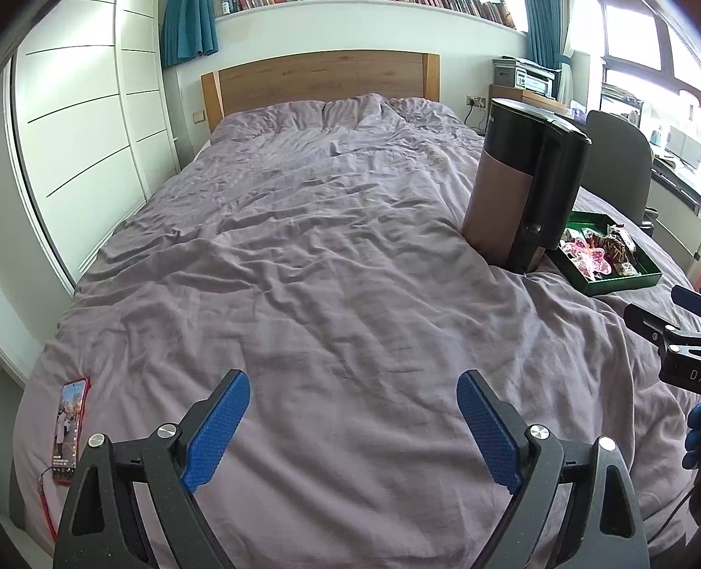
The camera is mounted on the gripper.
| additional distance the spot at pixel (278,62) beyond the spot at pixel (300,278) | 96 cm. |
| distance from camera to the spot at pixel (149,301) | 33 cm. |
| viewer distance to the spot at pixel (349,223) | 43 cm. |
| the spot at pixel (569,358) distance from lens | 22 cm. |
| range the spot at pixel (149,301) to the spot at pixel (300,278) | 23 cm. |
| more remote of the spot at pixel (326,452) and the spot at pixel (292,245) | The spot at pixel (292,245). |
